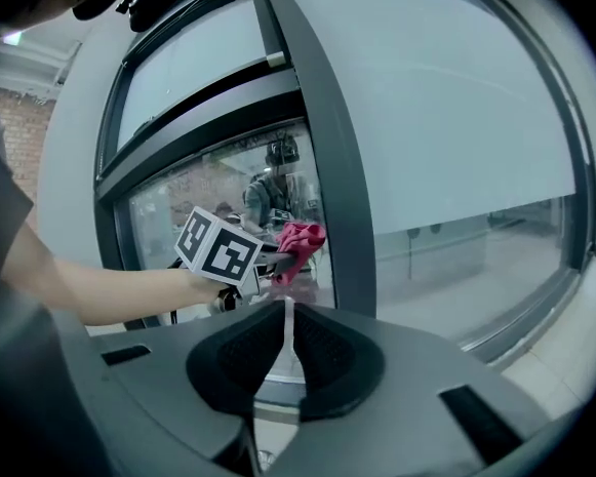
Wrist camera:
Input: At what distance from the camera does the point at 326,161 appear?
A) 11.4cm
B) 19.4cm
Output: B
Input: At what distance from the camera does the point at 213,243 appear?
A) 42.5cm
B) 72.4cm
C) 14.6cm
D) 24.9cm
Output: C
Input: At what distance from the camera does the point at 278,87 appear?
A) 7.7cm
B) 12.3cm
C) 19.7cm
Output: C
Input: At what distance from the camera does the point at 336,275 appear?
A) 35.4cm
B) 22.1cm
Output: B
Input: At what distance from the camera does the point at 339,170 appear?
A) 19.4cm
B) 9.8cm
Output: A
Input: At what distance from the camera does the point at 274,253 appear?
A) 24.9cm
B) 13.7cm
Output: A
